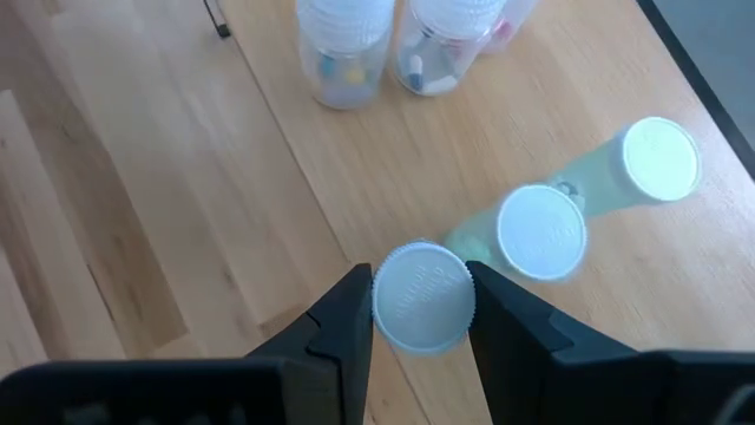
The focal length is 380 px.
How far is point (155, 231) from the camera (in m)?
0.285
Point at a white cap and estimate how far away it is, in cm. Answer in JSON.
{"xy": [422, 289], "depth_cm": 9.2}
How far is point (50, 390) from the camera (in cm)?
3.5
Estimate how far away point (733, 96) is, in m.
1.475
